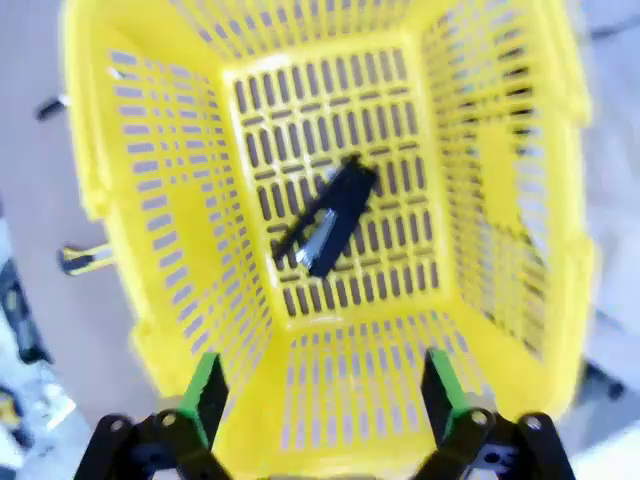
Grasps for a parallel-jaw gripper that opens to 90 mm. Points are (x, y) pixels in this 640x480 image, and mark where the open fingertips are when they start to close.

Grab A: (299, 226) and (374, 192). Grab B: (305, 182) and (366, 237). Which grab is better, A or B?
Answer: B

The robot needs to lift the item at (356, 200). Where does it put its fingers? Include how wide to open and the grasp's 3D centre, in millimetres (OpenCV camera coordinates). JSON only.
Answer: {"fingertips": [[300, 195], [360, 239]], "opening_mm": 70, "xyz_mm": [10, -29, 340]}

